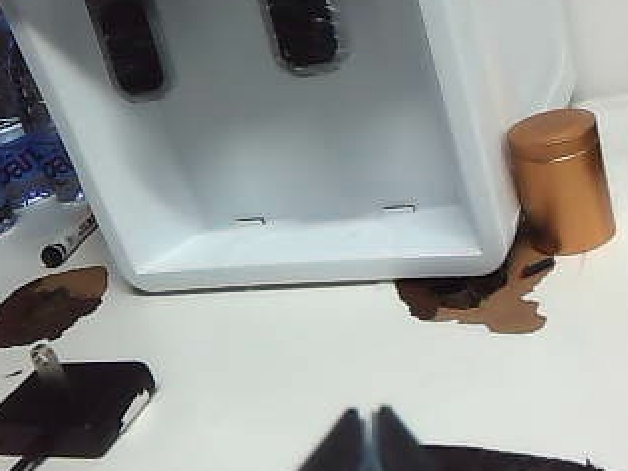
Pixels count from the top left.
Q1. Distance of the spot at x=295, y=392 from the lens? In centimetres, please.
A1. About 42.6 centimeters

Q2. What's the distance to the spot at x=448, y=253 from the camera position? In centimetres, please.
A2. About 45.7 centimeters

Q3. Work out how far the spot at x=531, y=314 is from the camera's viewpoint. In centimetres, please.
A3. About 41.7 centimeters

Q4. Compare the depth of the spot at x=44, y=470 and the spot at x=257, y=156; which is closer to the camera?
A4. The spot at x=44, y=470

